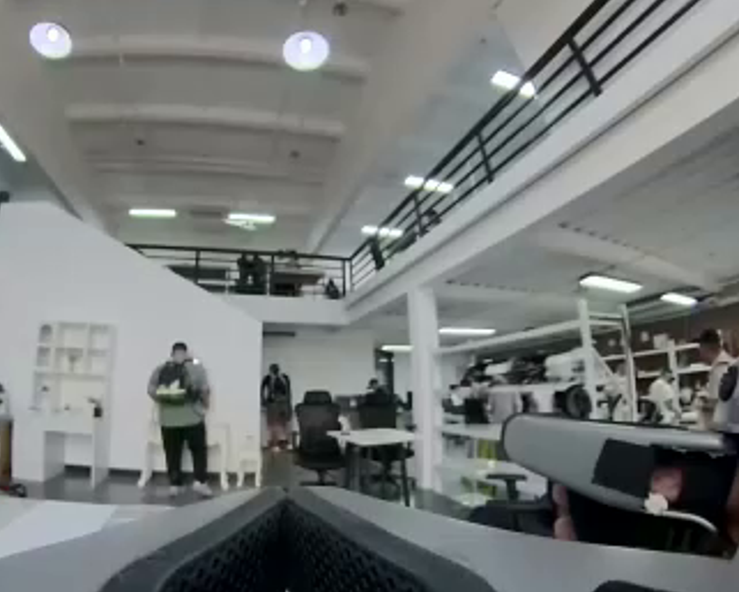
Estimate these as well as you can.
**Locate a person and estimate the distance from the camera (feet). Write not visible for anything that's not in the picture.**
column 183, row 415, 10 ft

